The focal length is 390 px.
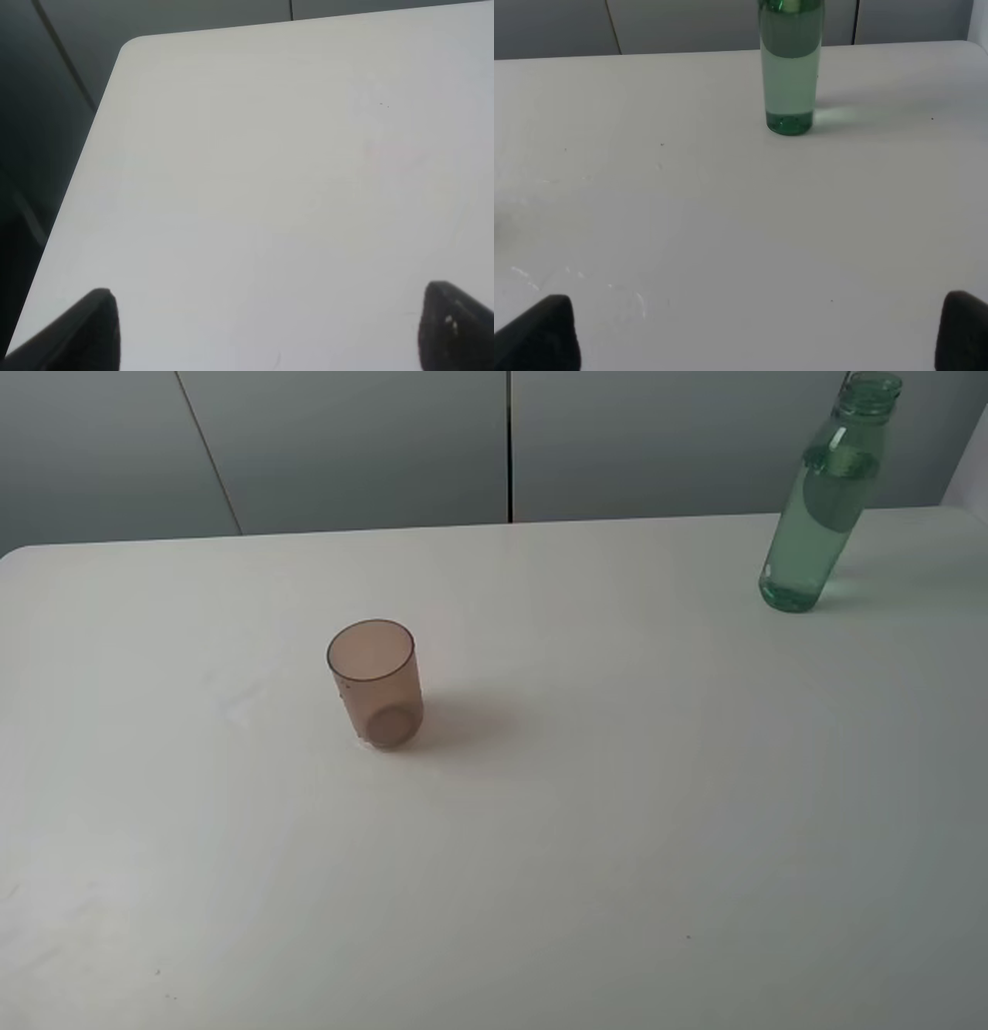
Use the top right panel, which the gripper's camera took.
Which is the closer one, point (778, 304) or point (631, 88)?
point (778, 304)

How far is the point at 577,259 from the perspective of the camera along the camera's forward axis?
1.311 feet

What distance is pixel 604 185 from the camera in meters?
0.47

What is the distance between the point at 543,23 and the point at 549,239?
0.50 metres

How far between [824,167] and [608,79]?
0.39 m

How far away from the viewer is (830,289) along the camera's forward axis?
1.174 feet

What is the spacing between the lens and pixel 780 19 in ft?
1.34

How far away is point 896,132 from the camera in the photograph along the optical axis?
0.50 meters

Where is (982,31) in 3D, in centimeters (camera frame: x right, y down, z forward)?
(40.0, -23.3, 64.5)

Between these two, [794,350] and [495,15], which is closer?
[794,350]

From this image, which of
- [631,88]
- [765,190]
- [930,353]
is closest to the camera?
[930,353]

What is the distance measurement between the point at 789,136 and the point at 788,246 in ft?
0.56

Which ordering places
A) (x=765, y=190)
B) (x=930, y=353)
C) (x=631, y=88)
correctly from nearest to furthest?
(x=930, y=353)
(x=765, y=190)
(x=631, y=88)

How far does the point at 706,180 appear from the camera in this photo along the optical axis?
465 millimetres

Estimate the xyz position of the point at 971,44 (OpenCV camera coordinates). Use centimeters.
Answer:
(37.6, -20.9, 63.7)

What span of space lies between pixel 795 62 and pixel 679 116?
19.5cm

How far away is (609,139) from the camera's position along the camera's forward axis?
1.738 ft

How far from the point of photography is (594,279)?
382 millimetres

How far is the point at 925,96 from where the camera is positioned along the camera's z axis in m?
0.55

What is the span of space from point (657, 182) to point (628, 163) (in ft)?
0.19

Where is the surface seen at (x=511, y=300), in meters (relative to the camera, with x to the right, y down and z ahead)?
(-0.219, 0.122, 0.371)

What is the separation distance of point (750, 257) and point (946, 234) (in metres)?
0.20
